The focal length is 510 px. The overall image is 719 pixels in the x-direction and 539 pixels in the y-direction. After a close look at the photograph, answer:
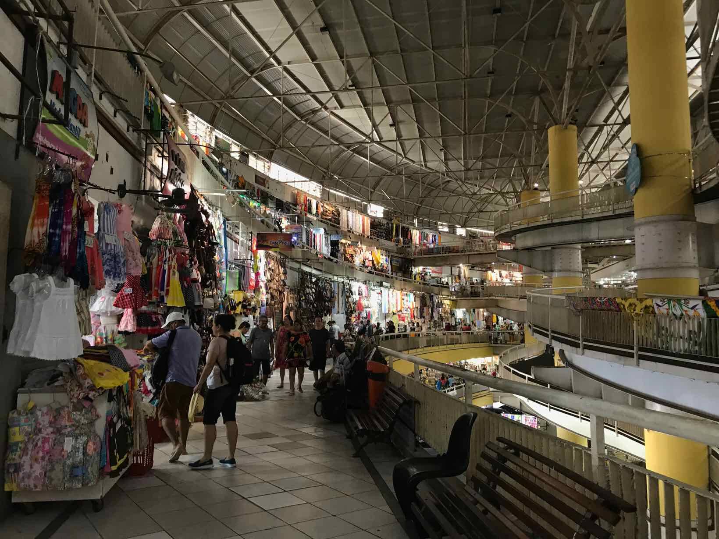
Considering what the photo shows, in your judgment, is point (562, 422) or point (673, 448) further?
point (562, 422)

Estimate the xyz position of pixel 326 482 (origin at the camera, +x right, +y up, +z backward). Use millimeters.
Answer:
(-312, -2006, -4785)

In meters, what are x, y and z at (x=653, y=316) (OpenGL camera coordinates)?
(5.78, -0.93, -9.97)

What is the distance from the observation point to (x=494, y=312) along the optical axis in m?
37.8

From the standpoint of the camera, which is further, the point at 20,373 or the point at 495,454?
the point at 20,373

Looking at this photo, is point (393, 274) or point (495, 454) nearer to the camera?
point (495, 454)

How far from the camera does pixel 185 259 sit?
6.91m

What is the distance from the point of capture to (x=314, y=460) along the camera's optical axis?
5555mm

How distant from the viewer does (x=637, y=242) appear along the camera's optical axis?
1301cm

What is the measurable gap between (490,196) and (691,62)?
21.6 meters

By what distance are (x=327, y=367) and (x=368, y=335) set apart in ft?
6.29

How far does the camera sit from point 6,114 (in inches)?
149

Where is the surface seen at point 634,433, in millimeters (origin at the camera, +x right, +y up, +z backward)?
(8157, -4876, -15078)

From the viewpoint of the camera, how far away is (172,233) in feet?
22.2

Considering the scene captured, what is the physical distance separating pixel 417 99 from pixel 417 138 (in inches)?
173

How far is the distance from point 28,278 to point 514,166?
1166 inches

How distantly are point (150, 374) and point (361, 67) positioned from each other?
16197 mm

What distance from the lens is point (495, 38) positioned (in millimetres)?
20047

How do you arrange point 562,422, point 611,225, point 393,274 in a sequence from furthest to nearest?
1. point 393,274
2. point 611,225
3. point 562,422

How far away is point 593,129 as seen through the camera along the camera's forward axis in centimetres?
3247

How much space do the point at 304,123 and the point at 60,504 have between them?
2435 cm

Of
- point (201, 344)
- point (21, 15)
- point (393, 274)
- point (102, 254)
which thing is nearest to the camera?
point (21, 15)

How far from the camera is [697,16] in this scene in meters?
15.3
